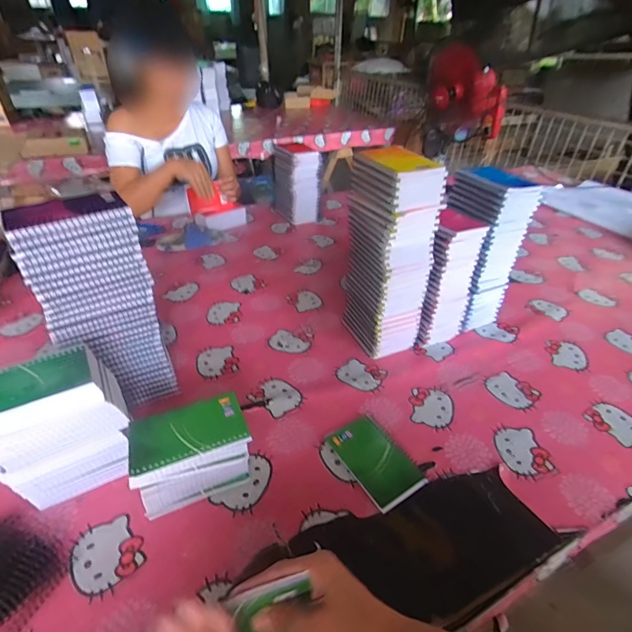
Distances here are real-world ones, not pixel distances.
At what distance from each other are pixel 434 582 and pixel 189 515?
0.31 m

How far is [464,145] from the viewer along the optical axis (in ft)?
7.38

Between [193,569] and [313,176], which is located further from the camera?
[313,176]

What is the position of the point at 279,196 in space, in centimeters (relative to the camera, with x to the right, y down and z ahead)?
(-11.9, -38.3, 126.4)

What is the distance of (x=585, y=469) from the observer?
22.73 inches

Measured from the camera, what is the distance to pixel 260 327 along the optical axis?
0.82 m

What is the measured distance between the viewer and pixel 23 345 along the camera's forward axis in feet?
2.54

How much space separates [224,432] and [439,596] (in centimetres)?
30.7

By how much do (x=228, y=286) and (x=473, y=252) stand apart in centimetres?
55.4

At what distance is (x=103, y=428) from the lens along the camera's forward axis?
1.604ft

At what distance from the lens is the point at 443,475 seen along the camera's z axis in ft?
1.83

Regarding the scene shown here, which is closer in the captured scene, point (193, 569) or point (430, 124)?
point (193, 569)

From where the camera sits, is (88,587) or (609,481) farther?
(609,481)

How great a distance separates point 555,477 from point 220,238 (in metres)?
0.96

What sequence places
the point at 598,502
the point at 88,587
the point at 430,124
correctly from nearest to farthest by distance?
the point at 88,587 → the point at 598,502 → the point at 430,124

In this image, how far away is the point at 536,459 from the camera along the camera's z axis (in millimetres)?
587

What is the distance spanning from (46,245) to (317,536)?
18.80 inches

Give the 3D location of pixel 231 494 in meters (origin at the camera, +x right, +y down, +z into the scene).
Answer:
(-0.112, 0.238, 0.525)

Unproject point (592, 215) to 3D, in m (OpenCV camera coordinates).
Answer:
(1.040, -0.378, 1.481)

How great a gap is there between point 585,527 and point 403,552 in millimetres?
245

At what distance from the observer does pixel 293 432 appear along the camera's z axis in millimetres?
613

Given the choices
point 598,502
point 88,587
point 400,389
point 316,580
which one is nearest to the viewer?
point 316,580

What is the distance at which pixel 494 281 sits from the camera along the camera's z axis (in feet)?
2.55
